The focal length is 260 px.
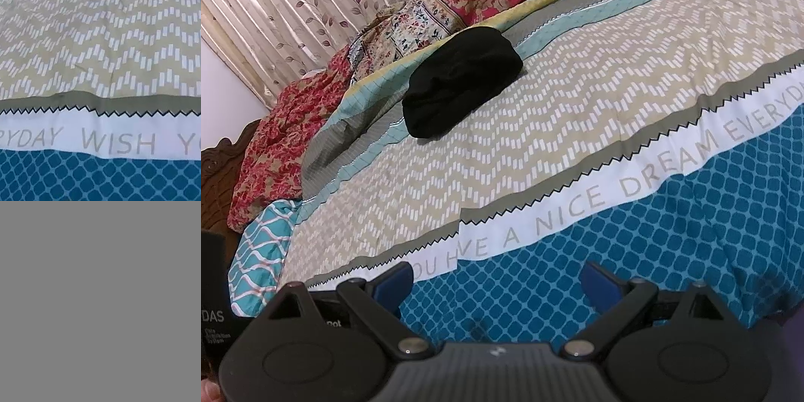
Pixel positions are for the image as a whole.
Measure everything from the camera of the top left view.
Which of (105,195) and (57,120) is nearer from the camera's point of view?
(105,195)

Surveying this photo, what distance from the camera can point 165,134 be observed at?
0.209 m

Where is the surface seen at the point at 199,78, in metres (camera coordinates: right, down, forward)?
(0.090, -0.022, 0.233)

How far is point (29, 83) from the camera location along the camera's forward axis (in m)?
0.290

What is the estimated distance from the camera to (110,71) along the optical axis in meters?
0.266

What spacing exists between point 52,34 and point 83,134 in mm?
164

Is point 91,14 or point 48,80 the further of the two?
point 91,14

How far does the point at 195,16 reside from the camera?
0.934 feet

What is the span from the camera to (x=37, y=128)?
248 millimetres

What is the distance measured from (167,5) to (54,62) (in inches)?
5.96

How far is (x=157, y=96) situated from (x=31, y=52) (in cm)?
17.6

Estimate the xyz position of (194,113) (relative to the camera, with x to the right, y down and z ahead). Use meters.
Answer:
(0.079, 0.010, 0.212)

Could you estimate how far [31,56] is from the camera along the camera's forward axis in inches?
12.57

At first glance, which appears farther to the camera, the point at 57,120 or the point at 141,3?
the point at 141,3

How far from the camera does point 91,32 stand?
12.07 inches

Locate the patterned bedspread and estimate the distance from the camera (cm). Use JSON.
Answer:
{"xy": [156, 48], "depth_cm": 26.8}

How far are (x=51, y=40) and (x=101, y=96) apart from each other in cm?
12.0

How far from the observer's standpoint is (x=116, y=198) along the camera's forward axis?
0.622 ft
